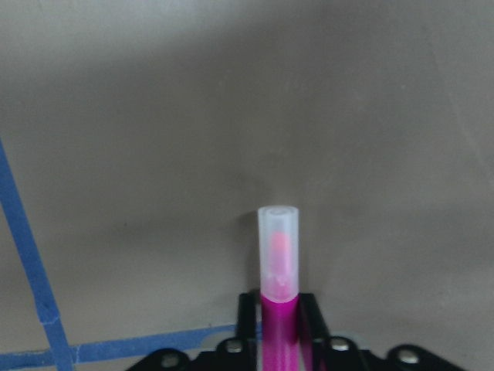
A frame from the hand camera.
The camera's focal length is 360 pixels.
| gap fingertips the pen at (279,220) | 47 mm |
